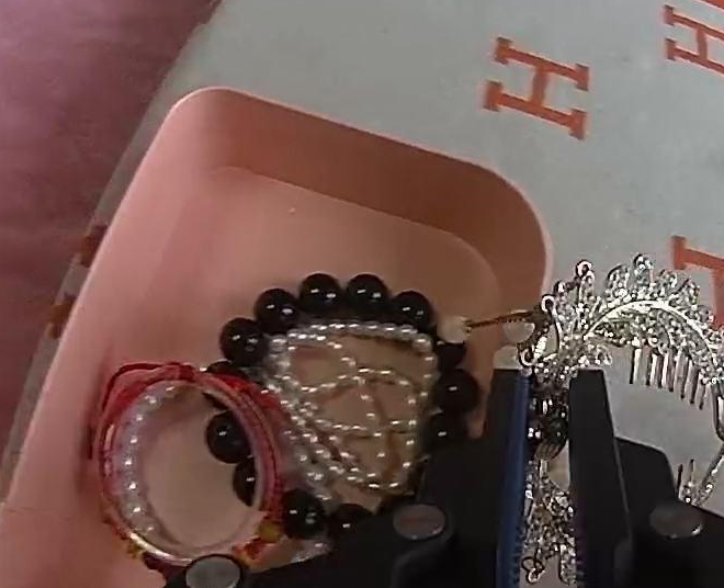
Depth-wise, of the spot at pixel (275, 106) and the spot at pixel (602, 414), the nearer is the spot at pixel (602, 414).
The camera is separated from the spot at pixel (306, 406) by 213 millimetres.
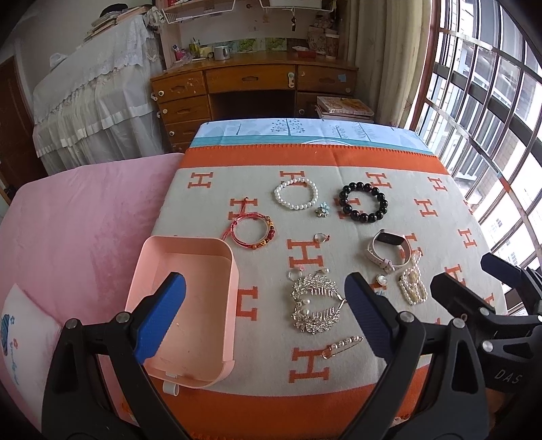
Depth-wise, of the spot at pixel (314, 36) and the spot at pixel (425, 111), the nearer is the spot at pixel (425, 111).
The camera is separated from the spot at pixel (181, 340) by 204 millimetres.
